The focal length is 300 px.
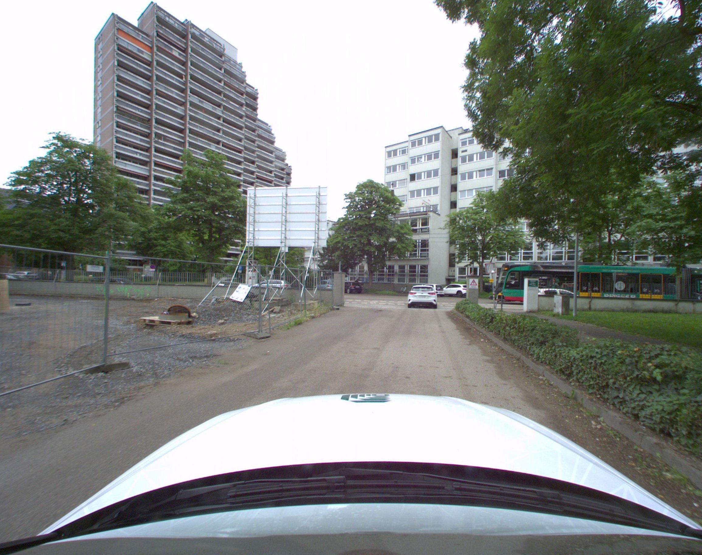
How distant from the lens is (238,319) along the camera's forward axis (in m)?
10.7

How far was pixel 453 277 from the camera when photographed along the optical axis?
47190 millimetres

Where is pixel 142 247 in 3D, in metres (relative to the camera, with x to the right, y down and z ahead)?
(-29.78, -4.22, 43.74)

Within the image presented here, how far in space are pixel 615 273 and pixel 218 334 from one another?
27786 millimetres

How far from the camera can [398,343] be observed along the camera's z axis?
23.9 feet

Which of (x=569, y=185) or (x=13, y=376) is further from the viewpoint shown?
(x=13, y=376)

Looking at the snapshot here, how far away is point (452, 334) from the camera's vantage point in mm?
8502

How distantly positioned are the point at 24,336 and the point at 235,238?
48.6ft

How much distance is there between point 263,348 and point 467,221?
31.0 metres

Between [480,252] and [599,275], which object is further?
[480,252]

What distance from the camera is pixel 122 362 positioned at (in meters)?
5.39

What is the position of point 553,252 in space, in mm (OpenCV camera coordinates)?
(28681, -3521, 40877)

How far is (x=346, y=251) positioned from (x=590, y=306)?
2690cm

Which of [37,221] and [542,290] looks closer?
[542,290]

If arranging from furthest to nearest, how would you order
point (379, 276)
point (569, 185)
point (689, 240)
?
point (379, 276) → point (689, 240) → point (569, 185)

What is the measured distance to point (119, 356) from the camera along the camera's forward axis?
19.7ft

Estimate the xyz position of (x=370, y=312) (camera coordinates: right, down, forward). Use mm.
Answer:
(970, 1672, 14262)

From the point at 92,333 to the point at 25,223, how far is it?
23886 millimetres

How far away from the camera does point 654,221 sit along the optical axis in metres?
18.4

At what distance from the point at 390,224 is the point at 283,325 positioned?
33.4 meters

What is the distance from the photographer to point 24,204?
1021 inches

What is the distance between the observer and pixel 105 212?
24.5m

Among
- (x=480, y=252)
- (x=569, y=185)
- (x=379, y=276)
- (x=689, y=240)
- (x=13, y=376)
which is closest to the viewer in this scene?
(x=569, y=185)
